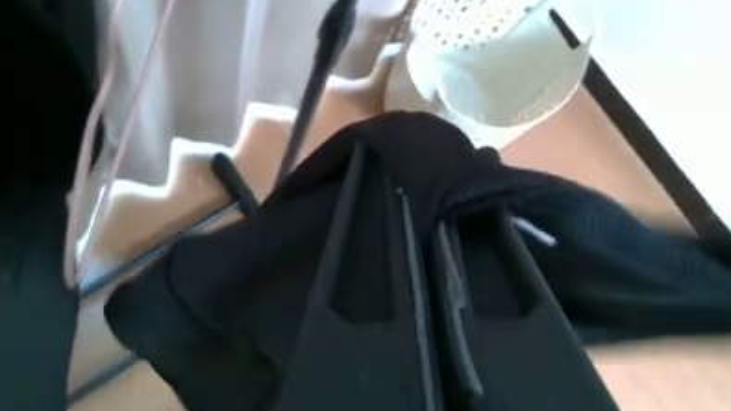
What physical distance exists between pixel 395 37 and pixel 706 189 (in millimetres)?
920

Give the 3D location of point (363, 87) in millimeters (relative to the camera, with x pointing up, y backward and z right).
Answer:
(306, -1550, -6)

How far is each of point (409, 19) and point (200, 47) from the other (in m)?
0.472

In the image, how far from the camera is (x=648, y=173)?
168.5cm

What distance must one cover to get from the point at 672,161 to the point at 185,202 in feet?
4.113

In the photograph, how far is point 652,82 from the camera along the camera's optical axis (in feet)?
5.065

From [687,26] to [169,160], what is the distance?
122.8 cm

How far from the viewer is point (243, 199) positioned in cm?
134.5

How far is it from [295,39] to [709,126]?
41.16 inches

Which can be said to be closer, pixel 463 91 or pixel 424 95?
pixel 424 95

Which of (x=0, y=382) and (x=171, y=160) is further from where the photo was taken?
(x=171, y=160)

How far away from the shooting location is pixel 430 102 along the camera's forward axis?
1240 mm

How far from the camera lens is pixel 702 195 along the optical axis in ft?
5.209

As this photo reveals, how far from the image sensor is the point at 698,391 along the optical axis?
1.519 meters

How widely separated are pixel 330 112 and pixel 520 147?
524 millimetres

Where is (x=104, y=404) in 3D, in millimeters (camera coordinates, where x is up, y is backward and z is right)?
(-381, -1184, -502)

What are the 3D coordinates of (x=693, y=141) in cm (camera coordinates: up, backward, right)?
(16.5, -153.8, 83.9)

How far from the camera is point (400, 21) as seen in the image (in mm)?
1298

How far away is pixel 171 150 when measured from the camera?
129.6 centimetres

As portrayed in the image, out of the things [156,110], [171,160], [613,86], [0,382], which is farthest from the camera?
[613,86]

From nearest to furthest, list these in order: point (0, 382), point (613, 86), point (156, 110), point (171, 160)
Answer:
1. point (0, 382)
2. point (156, 110)
3. point (171, 160)
4. point (613, 86)

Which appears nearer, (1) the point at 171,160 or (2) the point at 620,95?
(1) the point at 171,160

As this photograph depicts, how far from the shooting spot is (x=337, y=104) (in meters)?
1.517
